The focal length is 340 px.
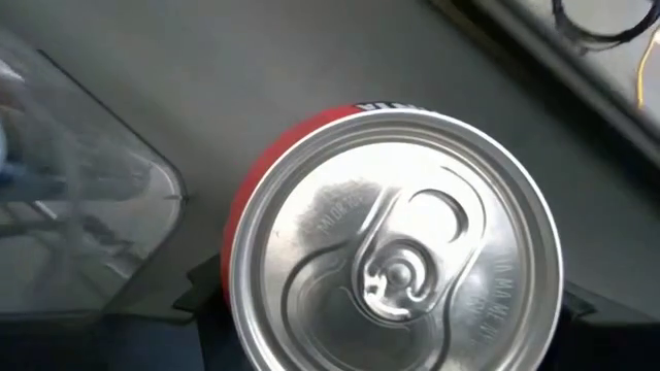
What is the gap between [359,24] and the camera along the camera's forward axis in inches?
7.98

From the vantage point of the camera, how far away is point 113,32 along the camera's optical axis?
191mm

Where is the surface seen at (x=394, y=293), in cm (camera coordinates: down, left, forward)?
(2.0, -1.2, 6.3)

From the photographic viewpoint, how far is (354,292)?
63mm

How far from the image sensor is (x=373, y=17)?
8.01 inches

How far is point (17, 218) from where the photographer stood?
0.182 m

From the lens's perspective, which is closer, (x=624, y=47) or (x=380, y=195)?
(x=380, y=195)

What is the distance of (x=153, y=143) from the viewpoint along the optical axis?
19.0 centimetres

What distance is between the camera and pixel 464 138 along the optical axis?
0.065 metres

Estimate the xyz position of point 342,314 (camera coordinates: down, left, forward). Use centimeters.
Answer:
(2.4, -0.2, 6.4)

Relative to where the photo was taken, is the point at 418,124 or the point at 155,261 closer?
the point at 418,124

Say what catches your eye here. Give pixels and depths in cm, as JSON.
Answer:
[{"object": "red can", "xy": [391, 247], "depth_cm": 6.4}]

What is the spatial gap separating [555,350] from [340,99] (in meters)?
0.164

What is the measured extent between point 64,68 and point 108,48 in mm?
27

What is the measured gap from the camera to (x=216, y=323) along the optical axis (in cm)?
6.7

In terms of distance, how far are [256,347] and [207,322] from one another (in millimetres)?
11

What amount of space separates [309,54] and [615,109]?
0.180 meters

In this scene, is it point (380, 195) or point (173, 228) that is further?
point (173, 228)
